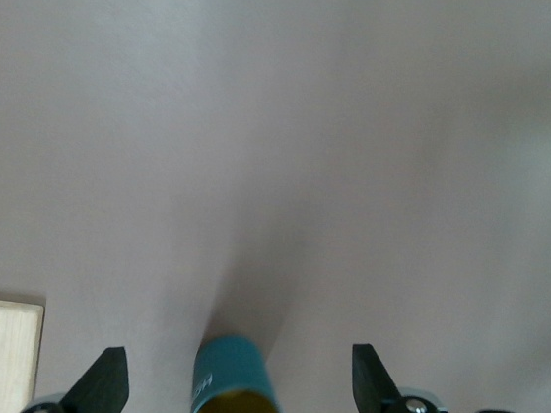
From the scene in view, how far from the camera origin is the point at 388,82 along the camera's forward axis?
392 millimetres

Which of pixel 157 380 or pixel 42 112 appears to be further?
pixel 157 380

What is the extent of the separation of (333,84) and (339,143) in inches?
2.29

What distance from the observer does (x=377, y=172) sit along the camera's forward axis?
403 mm

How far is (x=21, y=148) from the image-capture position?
0.332m

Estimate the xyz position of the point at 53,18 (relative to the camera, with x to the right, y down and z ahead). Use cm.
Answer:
(-19.1, -16.2, 32.3)

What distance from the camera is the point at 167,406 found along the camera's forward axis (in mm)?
394

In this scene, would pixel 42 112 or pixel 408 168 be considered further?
pixel 408 168

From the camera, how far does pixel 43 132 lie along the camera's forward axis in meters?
0.334

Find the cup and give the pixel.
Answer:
[236,404]

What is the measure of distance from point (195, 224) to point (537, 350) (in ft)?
1.481

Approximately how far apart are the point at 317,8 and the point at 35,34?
9.98 inches

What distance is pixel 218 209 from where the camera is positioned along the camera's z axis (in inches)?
14.78

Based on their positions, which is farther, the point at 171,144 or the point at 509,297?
the point at 509,297

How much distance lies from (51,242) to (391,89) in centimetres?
36.5

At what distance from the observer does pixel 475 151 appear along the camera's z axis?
1.388 ft

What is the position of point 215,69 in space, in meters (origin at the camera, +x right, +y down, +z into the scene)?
(-0.056, -0.128, 0.356)

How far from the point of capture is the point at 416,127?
1.328ft
